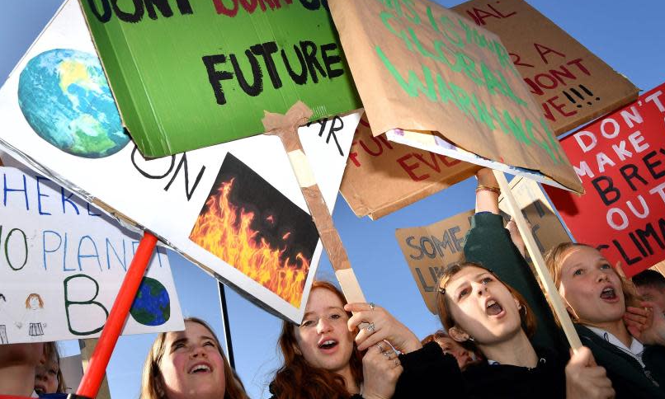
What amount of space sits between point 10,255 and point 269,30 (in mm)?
945

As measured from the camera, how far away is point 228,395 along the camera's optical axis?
82.9 inches

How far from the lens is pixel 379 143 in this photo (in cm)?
253

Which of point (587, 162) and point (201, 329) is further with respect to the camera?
point (587, 162)

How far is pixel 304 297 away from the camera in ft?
5.46

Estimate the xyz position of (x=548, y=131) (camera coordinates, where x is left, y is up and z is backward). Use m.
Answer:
(-0.80, 0.25, -2.31)

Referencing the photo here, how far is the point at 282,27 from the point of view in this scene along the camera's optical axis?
73.8 inches

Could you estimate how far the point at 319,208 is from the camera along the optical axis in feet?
5.40

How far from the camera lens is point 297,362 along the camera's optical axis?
2.19m

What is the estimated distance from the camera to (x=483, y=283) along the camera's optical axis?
7.29 ft

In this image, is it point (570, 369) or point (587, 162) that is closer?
point (570, 369)

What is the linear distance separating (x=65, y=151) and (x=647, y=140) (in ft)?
9.63

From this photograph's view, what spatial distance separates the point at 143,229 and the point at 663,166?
2793mm

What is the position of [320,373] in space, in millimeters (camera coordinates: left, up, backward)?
(41, -589, -2090)

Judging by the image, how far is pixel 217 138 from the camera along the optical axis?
160 centimetres

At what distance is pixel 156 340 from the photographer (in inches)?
83.7

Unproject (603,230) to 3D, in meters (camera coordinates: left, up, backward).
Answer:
(-1.35, -0.15, -3.09)

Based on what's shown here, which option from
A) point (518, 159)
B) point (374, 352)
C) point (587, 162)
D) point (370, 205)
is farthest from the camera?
point (587, 162)

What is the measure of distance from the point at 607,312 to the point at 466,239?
60 centimetres

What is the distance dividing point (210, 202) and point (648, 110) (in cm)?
270

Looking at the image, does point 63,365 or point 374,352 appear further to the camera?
point 63,365

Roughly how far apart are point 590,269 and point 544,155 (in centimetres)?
70

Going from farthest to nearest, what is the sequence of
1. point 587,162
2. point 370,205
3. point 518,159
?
point 587,162
point 370,205
point 518,159
